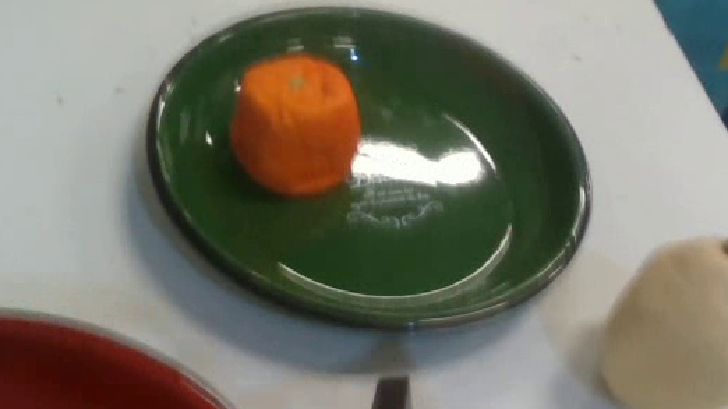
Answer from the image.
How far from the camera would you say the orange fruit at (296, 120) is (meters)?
approximately 0.404 m
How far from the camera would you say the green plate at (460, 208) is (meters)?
approximately 0.453 m
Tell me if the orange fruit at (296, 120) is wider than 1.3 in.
yep
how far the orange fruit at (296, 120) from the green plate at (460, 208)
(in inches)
approximately 4.0 in
